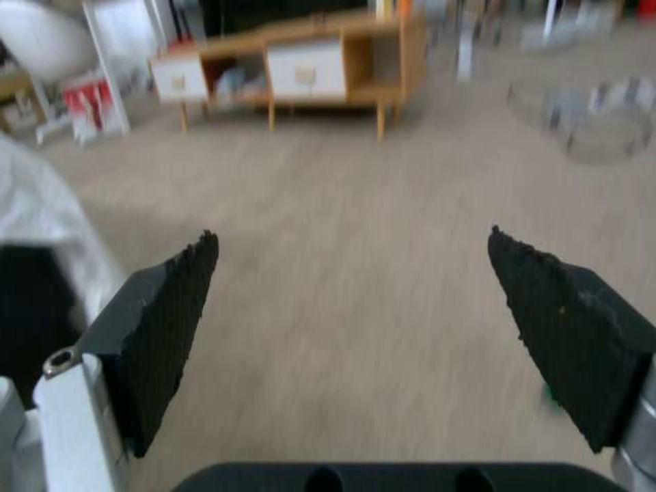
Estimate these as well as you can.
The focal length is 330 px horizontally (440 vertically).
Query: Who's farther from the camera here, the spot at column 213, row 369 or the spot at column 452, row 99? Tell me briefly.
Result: the spot at column 452, row 99
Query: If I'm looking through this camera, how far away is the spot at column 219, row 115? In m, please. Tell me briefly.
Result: That's 2.444 metres.
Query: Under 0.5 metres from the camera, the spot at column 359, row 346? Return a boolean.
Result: False
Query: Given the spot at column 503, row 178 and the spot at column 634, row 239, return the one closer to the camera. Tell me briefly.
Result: I'd say the spot at column 634, row 239.
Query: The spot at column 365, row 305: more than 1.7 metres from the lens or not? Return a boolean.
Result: False
